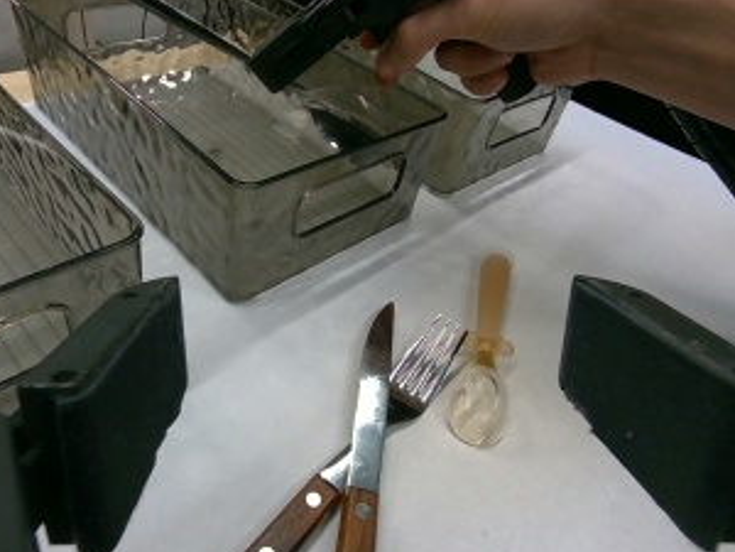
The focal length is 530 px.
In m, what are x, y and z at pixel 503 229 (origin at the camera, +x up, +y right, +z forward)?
(0.033, 0.094, 0.379)

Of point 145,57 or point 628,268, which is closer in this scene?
point 628,268

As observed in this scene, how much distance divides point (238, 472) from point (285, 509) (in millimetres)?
26

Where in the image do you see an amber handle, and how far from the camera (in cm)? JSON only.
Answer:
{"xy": [493, 300], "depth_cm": 30.5}

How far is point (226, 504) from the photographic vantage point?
20.3 cm

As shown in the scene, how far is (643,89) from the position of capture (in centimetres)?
26.0

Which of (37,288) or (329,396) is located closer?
(37,288)

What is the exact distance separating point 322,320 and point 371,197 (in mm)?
118

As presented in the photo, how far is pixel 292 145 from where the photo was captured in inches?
15.75

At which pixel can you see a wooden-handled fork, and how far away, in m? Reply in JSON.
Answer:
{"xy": [425, 356], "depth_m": 0.276}

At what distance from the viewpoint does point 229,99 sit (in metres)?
0.434

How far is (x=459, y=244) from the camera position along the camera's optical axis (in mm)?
355

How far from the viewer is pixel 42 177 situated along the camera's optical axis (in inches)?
9.83

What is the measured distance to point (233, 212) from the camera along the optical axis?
0.777 feet

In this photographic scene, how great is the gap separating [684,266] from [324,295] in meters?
0.267

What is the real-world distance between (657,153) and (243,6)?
1.326 feet

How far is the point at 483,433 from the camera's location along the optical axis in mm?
253

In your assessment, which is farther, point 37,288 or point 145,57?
point 145,57

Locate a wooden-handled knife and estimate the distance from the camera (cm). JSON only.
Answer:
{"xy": [371, 415], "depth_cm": 23.8}

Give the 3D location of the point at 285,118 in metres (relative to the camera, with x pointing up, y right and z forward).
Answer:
(0.125, -0.066, 0.418)
